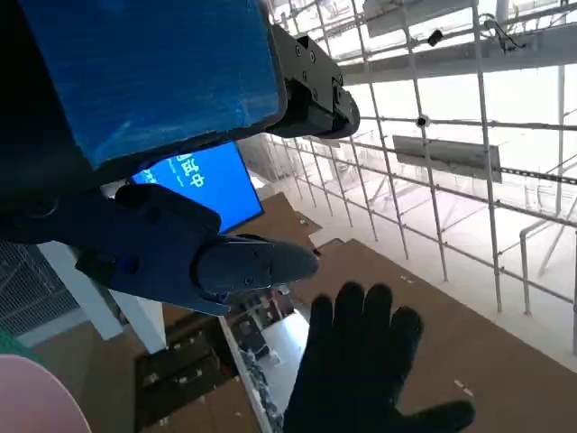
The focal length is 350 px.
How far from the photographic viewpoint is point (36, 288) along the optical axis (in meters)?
1.172

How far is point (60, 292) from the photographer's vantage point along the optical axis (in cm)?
120.8

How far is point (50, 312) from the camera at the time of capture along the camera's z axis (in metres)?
1.169

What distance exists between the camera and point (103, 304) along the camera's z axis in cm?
95.0

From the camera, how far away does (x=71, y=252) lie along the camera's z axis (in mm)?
886

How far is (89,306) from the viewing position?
93.8 centimetres

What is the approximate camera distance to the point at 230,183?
1222 mm
